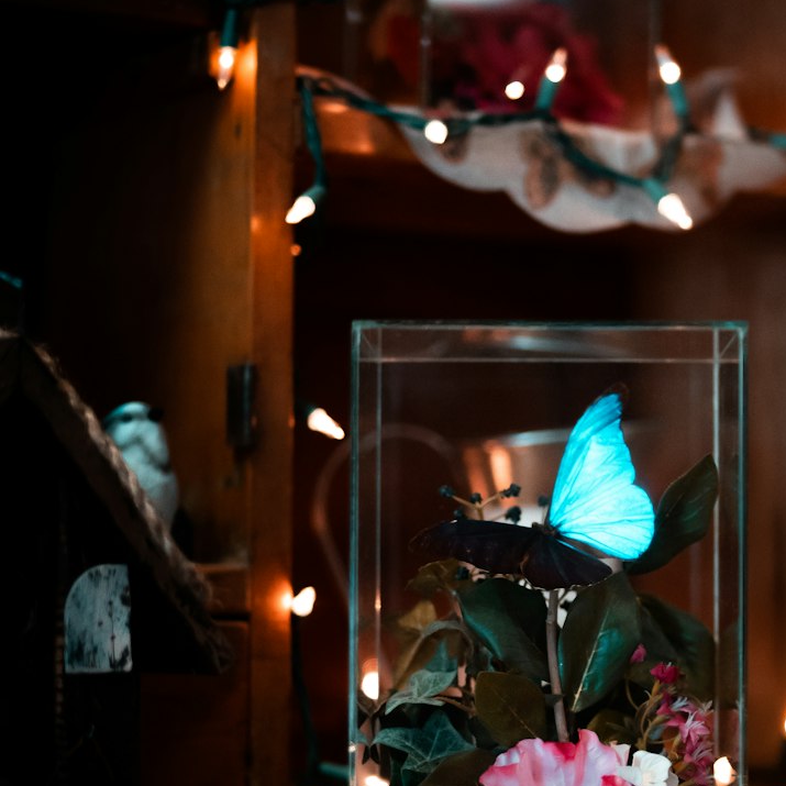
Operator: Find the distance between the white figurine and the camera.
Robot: Roughly 92.2 centimeters.
